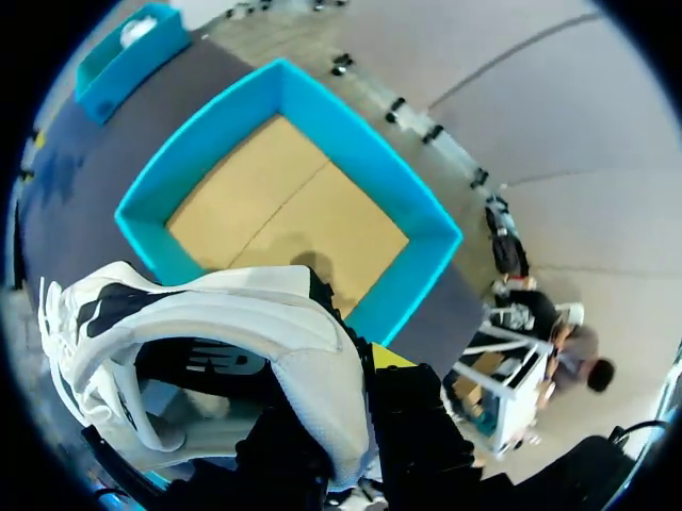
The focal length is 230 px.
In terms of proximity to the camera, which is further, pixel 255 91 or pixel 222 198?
pixel 222 198

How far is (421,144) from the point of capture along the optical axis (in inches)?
51.82

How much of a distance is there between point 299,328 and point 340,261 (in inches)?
11.69

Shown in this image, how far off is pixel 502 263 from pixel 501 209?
46.0cm

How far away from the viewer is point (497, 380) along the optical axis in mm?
832

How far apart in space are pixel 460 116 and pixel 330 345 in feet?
4.87

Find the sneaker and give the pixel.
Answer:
[213,329]

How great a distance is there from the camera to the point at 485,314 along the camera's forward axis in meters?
0.52

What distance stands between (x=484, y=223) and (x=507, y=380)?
119.5 centimetres

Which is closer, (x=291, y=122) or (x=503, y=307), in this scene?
(x=291, y=122)

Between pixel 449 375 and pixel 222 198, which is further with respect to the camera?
pixel 449 375

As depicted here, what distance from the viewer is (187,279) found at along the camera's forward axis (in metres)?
0.23

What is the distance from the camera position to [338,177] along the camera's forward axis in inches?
14.61

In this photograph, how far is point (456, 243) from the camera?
0.29m

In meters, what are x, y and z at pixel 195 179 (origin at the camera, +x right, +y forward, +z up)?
(-0.261, 0.279, 0.135)

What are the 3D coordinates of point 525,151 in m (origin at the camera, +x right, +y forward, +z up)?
(1.022, 0.939, 0.664)

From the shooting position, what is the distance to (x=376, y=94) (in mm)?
1198

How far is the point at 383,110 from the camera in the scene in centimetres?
121.9

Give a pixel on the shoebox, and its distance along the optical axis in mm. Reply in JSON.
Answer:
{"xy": [287, 202], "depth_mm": 348}
